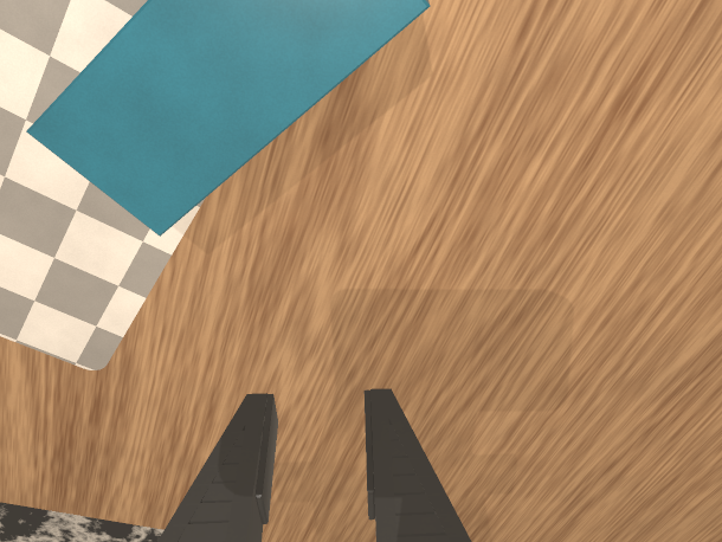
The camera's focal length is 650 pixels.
Q1. I'd like to know which is nearer the camera: the surface at [443, 264] or the box at [213, 84].
Options: the surface at [443, 264] | the box at [213, 84]
A1. the box at [213, 84]

Q2. Tell me the distance from the camera to the surface at [520, 296].
Options: 36 centimetres | 10 centimetres | 19 centimetres
A2. 36 centimetres

Q3. Depth estimate for the surface at [379, 143], please.
Options: 3 centimetres | 14 centimetres | 30 centimetres | 6 centimetres
A3. 30 centimetres

Q4. Who is nearer to the camera, the surface at [23, 202] or the surface at [580, 51]?
Options: the surface at [23, 202] | the surface at [580, 51]
A4. the surface at [580, 51]

Q5. What's the distance from my viewpoint to the surface at [210, 167]?
Options: 6 centimetres | 23 centimetres | 15 centimetres | 10 centimetres
A5. 23 centimetres

